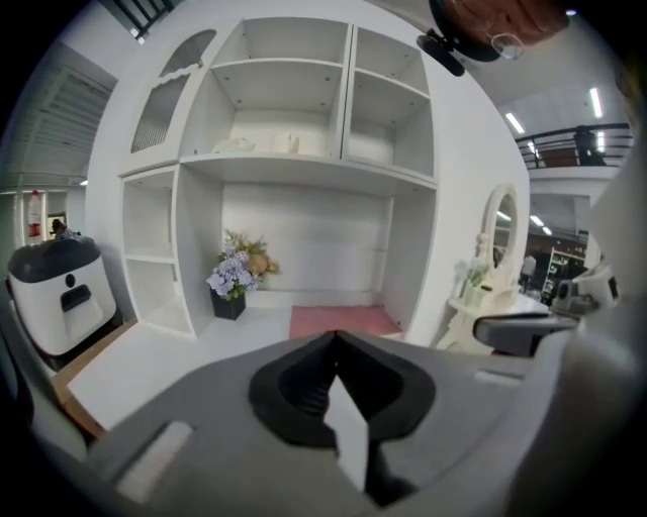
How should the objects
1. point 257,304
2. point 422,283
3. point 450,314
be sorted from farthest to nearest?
point 450,314, point 257,304, point 422,283

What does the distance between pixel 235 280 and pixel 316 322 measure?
0.304m

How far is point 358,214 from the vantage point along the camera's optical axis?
1.905ft

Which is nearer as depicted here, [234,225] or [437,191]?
[437,191]

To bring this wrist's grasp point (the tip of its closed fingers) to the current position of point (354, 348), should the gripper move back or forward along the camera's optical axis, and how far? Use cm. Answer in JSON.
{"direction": "back", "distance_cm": 2.5}

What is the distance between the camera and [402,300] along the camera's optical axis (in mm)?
500

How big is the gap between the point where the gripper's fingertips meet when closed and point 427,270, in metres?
0.414

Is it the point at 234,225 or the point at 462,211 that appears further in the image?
the point at 462,211

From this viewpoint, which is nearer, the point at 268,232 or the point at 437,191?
the point at 437,191

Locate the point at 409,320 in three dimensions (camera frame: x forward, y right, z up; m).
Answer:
(0.449, 0.275, -0.212)

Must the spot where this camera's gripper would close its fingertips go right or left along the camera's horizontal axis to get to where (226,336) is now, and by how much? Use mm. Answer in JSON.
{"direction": "left", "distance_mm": 319}

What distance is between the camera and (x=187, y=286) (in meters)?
0.331

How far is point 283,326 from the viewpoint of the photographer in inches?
19.13

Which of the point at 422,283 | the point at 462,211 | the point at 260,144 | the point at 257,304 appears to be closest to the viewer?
the point at 422,283

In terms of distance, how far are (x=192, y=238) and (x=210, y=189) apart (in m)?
0.180

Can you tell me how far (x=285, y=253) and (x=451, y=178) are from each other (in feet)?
2.899

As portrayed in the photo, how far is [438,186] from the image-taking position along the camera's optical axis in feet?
1.154

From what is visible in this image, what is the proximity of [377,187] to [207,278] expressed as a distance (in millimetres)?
639

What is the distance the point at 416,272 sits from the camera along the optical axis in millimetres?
445

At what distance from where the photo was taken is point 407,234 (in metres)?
0.492

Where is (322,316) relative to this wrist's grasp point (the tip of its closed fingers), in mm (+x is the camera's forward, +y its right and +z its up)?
(436, -23, -170)

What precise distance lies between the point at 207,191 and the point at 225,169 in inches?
4.78

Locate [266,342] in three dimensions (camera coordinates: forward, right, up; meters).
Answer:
(0.403, -0.182, -0.258)

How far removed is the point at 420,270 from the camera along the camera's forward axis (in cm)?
42.7

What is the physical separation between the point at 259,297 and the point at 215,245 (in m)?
0.259

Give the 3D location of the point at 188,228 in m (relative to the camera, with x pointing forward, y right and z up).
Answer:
(0.327, -0.377, 0.077)

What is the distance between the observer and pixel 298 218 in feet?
1.813
